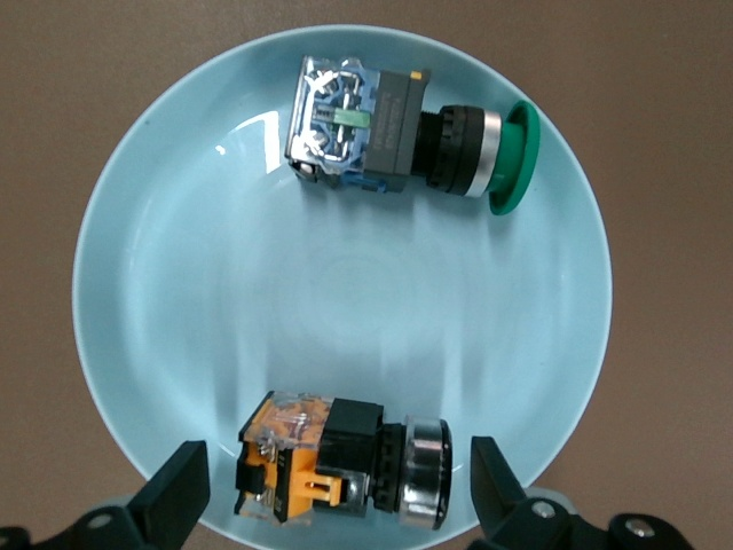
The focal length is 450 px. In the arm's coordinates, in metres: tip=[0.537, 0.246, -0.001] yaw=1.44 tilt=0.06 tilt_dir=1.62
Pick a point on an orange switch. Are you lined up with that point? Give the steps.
Orange switch: at (344, 457)
Spot straight below the gripper: (342, 447)
Offset right in the picture ≈ 0.000 m
Offset up in the picture ≈ 0.008 m, ignoring height (the point only appears below the landing spot because of the viewpoint)
Picture right, in the arm's axes = (cos(yaw), sin(yaw)) = (cos(1.44), sin(1.44)) = (0.130, 0.991)
Picture up, in the arm's axes = (-sin(yaw), cos(yaw)) = (-0.991, 0.130)
Move = offset right × picture right + offset up × picture up = 0.000 × (0.130, 0.991) + 0.008 × (-0.991, 0.130) = (-0.008, 0.001) m
New position = tip + move = (0.537, 0.246) + (-0.008, 0.001) = (0.529, 0.247) m
Distance to move = √((-0.008)² + 0.001²) = 0.008 m
Lined up (within 0.02 m)? 0.008 < 0.02, so yes
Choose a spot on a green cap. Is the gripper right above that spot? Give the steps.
Green cap: at (517, 158)
Spot straight below the gripper: (342, 447)
Offset right in the picture ≈ 0.058 m
Offset up in the picture ≈ 0.101 m
Picture right, in the arm's axes = (cos(yaw), sin(yaw)) = (cos(1.44), sin(1.44)) = (0.130, 0.991)
Picture up, in the arm's axes = (-sin(yaw), cos(yaw)) = (-0.991, 0.130)
Move = offset right × picture right + offset up × picture up = 0.058 × (0.130, 0.991) + 0.101 × (-0.991, 0.130) = (-0.093, 0.071) m
New position = tip + move = (0.537, 0.246) + (-0.093, 0.071) = (0.444, 0.317) m
Distance to move = √((-0.093)² + 0.071²) = 0.117 m
Lined up (within 0.02 m)? 0.117 ≥ 0.02, so no
